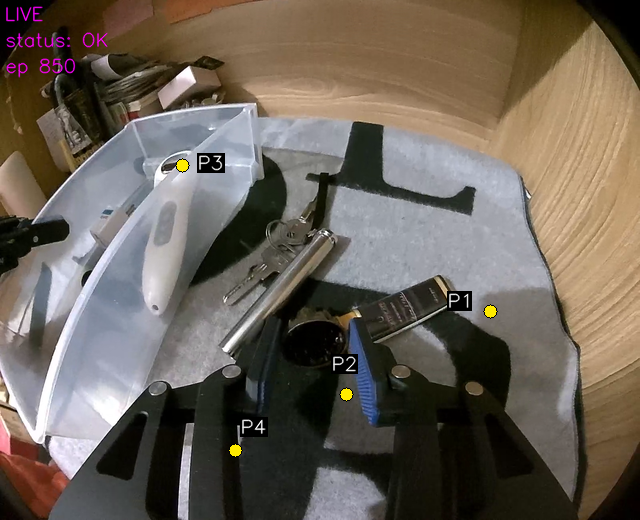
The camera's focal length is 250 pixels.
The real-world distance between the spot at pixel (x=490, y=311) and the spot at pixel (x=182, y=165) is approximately 0.22 m.
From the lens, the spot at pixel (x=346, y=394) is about 0.12 m away.
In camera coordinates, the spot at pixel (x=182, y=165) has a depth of 0.12 m.
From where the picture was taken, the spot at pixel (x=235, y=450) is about 0.05 m away.
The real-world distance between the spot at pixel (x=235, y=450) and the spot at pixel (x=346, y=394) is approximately 0.08 m.
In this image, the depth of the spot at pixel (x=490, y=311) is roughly 0.14 m.
